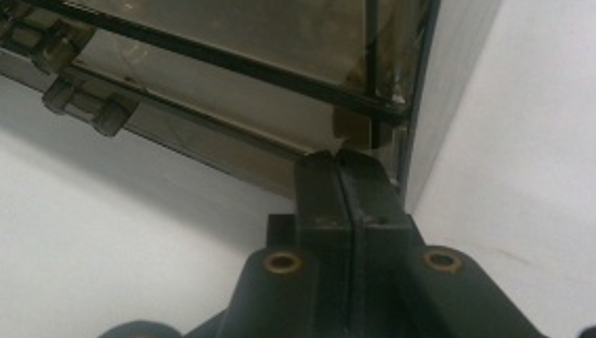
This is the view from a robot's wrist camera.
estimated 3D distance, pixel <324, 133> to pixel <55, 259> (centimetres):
11.9
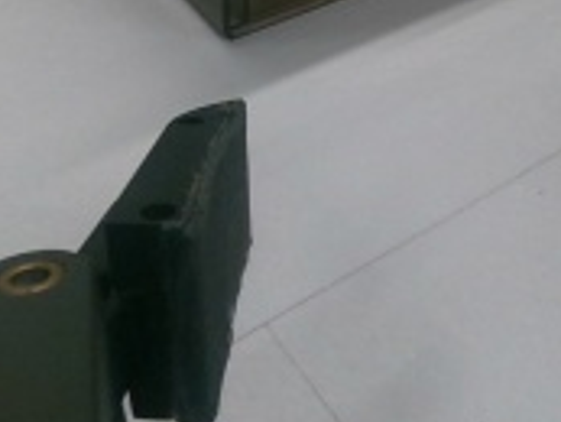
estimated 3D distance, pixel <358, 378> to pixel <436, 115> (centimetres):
9.6
